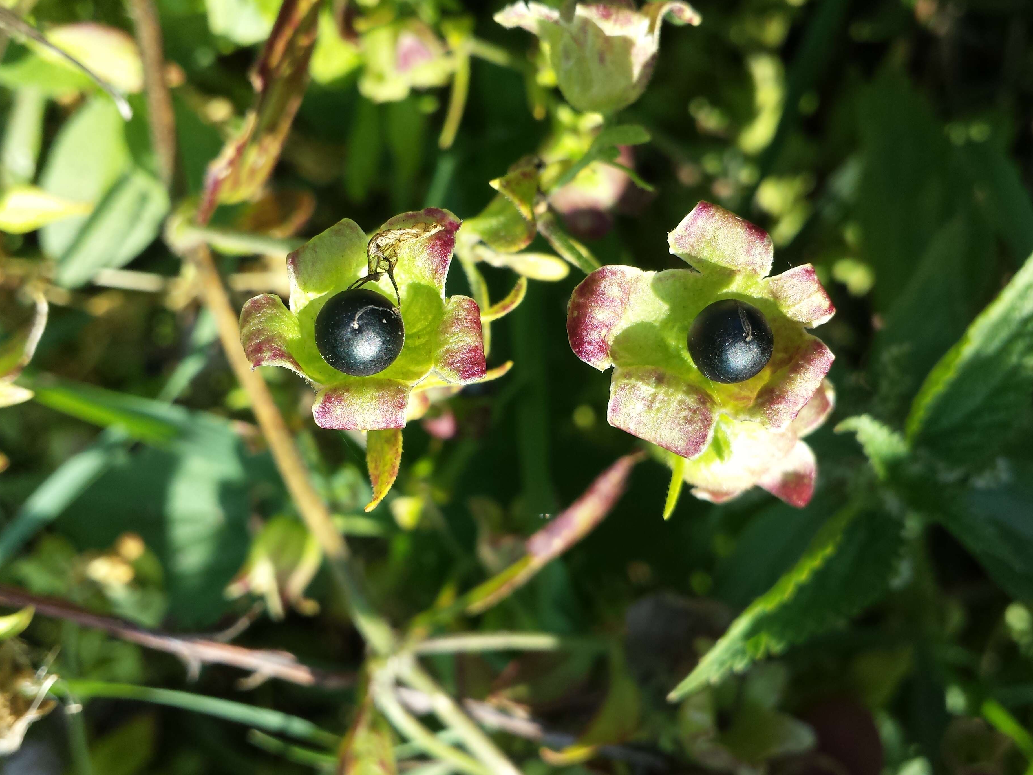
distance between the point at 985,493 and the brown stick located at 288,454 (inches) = 2.9
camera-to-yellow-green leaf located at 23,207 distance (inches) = 5.7
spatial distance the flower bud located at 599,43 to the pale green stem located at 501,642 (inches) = 2.4
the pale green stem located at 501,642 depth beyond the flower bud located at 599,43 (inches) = 1.0
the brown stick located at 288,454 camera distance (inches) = 5.7
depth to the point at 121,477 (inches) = 6.7
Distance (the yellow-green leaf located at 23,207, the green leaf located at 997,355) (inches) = 3.9
